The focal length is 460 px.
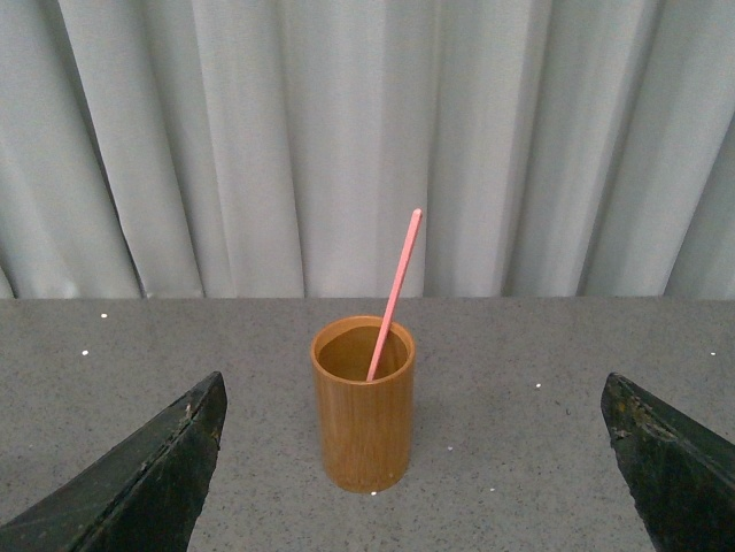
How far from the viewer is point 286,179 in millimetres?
560

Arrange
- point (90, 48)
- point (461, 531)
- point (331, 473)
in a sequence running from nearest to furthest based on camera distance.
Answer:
point (461, 531) < point (331, 473) < point (90, 48)

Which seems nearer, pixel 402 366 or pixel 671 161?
pixel 402 366

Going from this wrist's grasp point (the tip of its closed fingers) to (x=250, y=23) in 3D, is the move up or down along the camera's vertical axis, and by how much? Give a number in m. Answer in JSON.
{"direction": "up", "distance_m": 0.286}

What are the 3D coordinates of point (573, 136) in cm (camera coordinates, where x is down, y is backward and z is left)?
(-18.0, -56.3, -25.4)

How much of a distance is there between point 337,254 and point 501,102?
278mm

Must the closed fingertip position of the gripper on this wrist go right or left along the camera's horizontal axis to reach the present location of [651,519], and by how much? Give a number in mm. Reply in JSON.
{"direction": "right", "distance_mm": 45}

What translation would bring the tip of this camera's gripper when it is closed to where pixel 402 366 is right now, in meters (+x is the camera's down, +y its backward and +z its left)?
(0.046, -0.271, -0.020)

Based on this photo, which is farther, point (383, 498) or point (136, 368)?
point (136, 368)

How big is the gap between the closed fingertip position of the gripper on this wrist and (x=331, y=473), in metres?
0.324

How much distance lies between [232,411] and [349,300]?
23.1cm

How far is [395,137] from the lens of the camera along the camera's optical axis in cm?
53.4

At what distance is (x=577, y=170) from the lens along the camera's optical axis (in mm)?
576

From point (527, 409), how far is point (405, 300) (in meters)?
0.230

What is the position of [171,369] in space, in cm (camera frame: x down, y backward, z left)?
(10.0, -51.8, 22.4)

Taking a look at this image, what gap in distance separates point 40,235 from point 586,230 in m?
0.726

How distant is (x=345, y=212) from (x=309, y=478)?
0.327 meters

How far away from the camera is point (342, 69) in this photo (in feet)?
1.654

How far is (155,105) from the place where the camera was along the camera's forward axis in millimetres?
515

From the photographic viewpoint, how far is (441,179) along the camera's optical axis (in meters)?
0.597

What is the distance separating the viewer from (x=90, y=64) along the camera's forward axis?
0.470 meters

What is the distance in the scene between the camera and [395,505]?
1.234ft

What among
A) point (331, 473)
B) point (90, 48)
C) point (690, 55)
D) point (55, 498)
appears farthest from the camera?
point (690, 55)

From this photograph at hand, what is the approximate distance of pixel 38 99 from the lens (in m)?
0.506

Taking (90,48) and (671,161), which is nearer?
(90,48)

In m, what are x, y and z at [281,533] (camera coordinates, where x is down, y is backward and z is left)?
(0.197, -0.356, 0.068)

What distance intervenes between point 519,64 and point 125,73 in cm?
42.5
